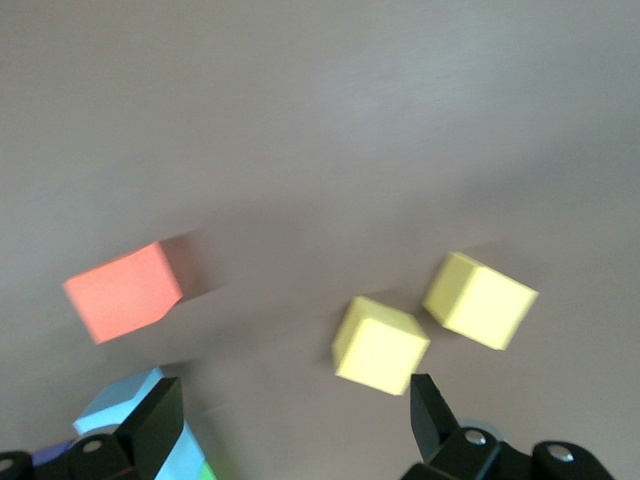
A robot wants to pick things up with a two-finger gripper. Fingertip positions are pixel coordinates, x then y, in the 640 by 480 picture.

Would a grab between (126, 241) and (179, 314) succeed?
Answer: Yes

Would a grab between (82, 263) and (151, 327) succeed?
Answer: Yes

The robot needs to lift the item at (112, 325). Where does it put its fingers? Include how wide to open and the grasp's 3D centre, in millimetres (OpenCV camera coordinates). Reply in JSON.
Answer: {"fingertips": [[96, 252], [158, 325]], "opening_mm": 88, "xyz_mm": [-182, 45, 361]}

